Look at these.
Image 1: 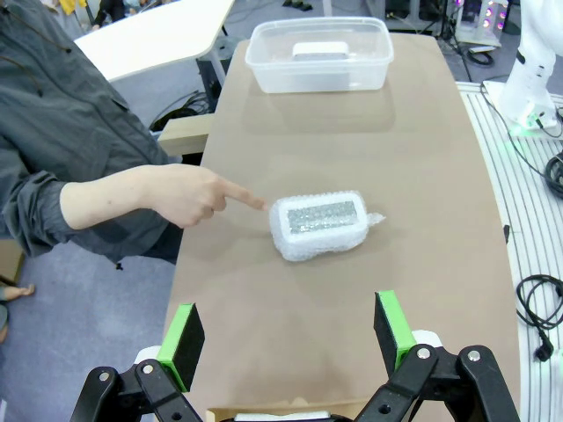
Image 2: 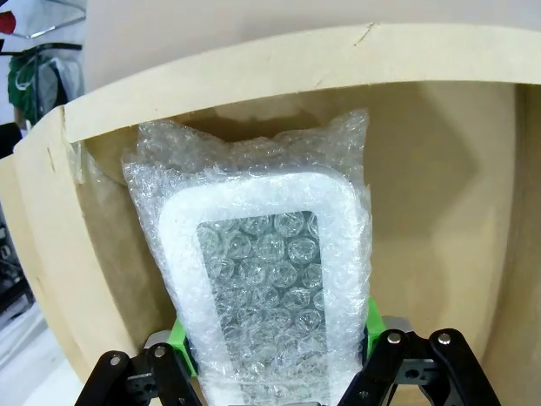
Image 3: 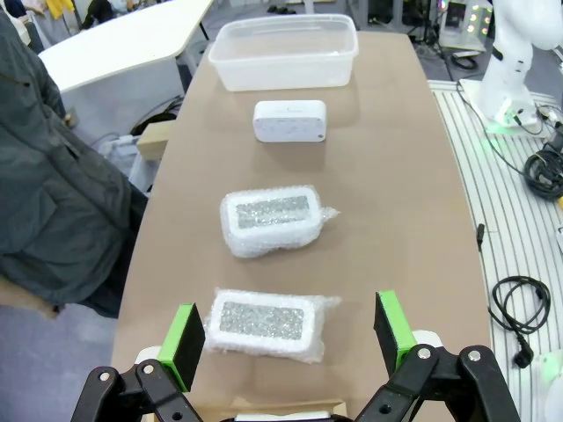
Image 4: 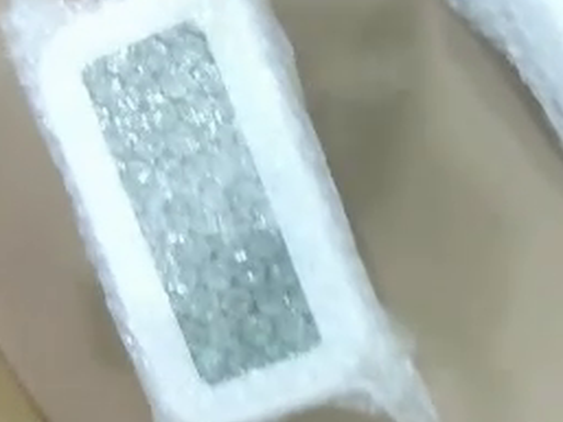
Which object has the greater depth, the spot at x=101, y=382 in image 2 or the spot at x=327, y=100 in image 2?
spot at x=327, y=100 in image 2
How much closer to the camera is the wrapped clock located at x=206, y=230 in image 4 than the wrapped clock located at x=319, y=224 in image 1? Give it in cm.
24
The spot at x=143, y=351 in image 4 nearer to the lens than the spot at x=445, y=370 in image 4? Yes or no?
yes
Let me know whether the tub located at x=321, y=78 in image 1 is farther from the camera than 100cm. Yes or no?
no
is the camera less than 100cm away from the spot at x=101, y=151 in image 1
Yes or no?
yes
